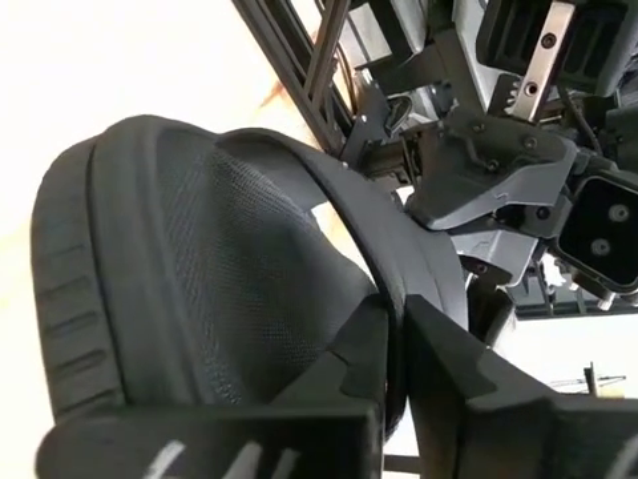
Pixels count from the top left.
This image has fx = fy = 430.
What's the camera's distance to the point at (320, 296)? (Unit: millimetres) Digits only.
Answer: 151
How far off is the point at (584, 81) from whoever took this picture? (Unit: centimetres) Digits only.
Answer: 17.0
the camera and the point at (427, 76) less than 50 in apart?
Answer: yes
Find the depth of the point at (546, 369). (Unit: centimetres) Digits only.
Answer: 515.2
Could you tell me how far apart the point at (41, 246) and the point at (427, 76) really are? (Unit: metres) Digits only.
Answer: 0.760
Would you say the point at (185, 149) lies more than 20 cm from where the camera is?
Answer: no
